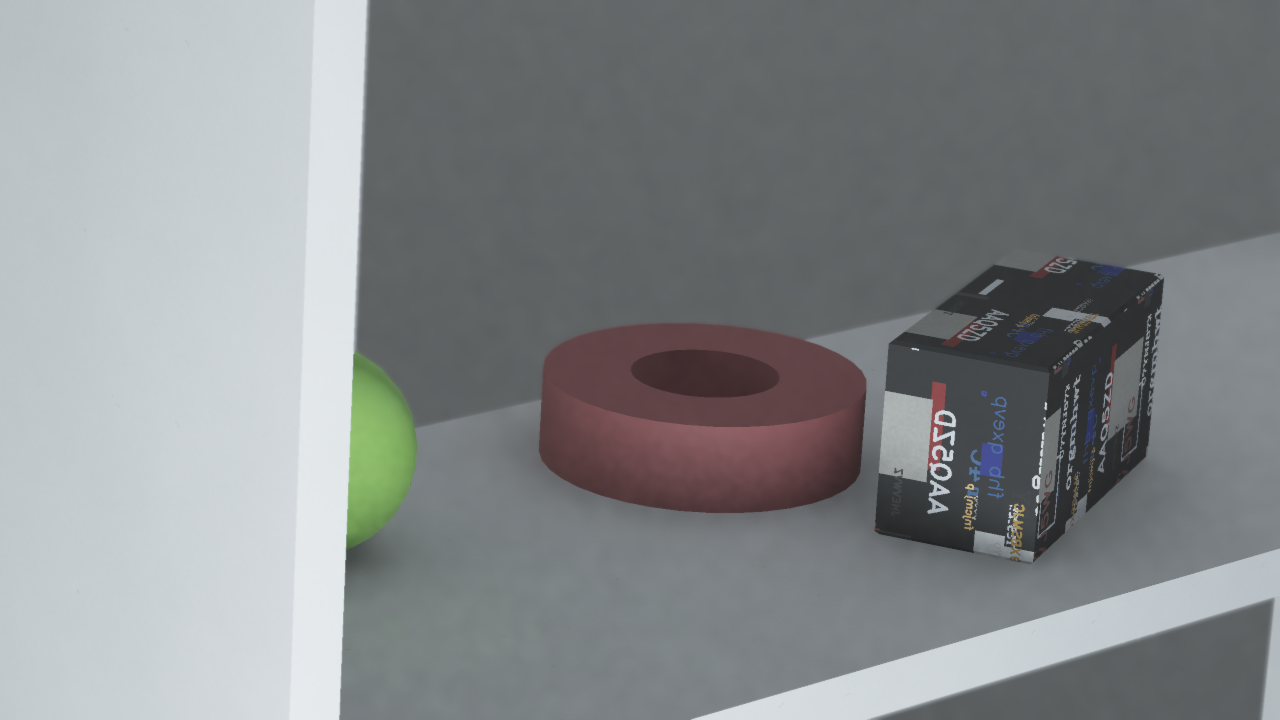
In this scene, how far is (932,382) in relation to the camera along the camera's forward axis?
0.969 meters

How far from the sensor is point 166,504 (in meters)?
0.833

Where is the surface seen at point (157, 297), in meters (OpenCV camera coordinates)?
(-0.084, -0.011, 0.824)

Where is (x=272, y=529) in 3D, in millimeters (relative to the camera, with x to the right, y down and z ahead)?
(-63, 29, 810)

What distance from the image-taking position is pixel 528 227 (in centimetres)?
383.9

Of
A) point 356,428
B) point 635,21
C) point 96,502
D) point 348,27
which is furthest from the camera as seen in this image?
point 635,21

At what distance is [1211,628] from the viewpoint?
3630 mm

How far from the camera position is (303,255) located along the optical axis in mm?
790

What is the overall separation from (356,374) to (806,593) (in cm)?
10.0

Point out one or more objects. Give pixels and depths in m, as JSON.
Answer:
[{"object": "box", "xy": [1018, 404], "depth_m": 0.962}]

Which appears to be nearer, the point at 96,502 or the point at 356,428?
the point at 96,502

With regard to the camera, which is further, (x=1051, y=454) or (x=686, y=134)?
(x=686, y=134)

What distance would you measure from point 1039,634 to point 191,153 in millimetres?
225

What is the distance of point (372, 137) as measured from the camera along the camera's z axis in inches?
153.16

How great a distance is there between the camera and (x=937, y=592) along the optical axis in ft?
3.129

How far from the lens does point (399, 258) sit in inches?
153.84

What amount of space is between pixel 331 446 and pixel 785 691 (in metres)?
0.133

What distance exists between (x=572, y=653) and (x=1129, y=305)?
0.163m
